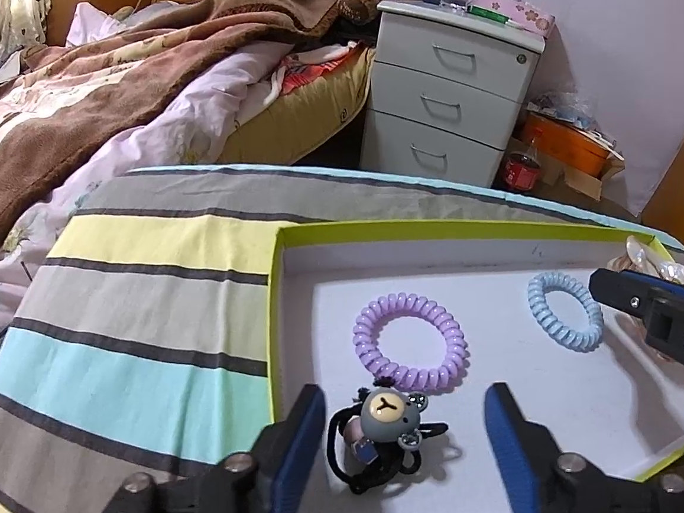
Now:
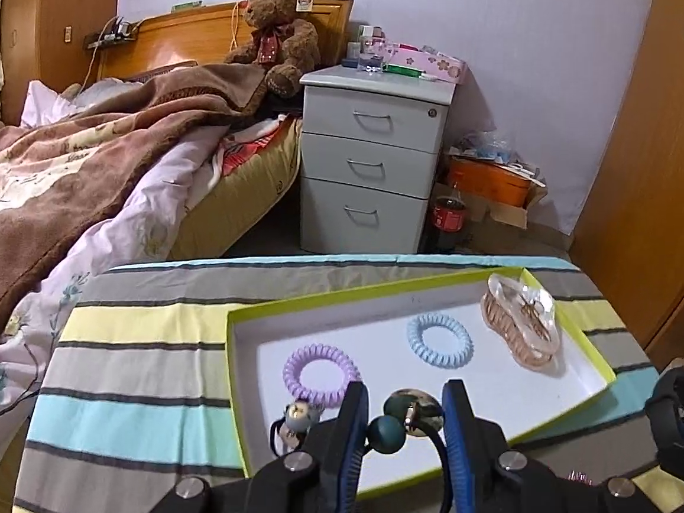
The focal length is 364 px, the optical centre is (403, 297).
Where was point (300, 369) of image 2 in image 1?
[379, 327]
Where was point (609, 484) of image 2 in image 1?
on the gripper
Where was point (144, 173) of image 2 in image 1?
[192, 80]
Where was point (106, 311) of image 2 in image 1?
[110, 221]
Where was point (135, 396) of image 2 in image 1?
[125, 341]
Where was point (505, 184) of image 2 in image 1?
[583, 150]
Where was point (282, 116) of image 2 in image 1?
[352, 43]
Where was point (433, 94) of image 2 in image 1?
[524, 39]
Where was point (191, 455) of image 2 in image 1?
[196, 445]
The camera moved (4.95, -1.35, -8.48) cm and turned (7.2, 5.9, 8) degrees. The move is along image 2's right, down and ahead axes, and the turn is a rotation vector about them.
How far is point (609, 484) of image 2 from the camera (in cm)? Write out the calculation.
Same point in image 1: it moves with the camera, so can't triangulate
Depth by eye ~ 6.4 cm
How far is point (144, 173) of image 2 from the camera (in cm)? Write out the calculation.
Same point in image 1: (192, 80)
Lens distortion: too large to triangulate
Depth by eye ~ 53.1 cm
